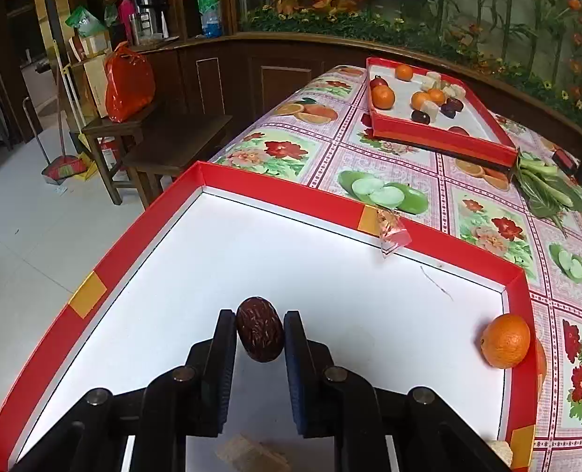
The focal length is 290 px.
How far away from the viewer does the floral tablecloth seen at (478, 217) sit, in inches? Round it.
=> About 9 inches.
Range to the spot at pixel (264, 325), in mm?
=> About 112 millimeters.
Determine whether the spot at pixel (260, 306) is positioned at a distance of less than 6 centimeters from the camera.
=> No.
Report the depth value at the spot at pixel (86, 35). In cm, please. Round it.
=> About 100 centimeters.
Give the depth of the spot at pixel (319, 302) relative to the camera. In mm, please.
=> About 165 millimeters.
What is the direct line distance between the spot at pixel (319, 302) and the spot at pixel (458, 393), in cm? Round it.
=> About 10 centimeters.
